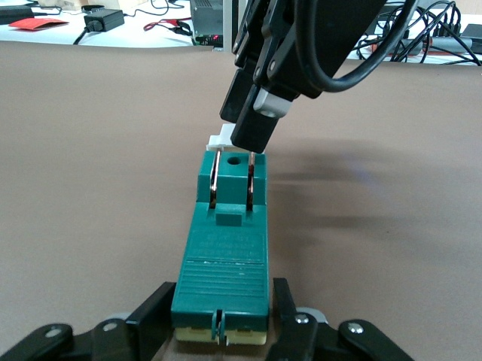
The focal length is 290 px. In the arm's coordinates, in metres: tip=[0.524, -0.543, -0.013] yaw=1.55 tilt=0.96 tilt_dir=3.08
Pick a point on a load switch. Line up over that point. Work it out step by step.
Load switch: pixel (227, 241)
Going straight down, the gripper lands at: (225, 293)
Offset right in the image ≈ 0.001 m
Offset up in the image ≈ 0.009 m
Image right, in the arm's axes = (cos(yaw), sin(yaw)) = (cos(1.55), sin(1.55)) = (0.021, 1.000)
Image up, in the arm's axes = (-sin(yaw), cos(yaw)) = (-1.000, 0.021)
Move = offset right × image right + offset up × image up = 0.001 × (0.021, 1.000) + 0.009 × (-1.000, 0.021) = (-0.009, 0.001) m
New position = tip + move = (0.524, -0.543) + (-0.009, 0.001) = (0.515, -0.542) m
Length of the move = √((-0.009)² + 0.001²) = 0.009 m
Lined up already (within 0.02 m)? 0.009 < 0.02, so yes
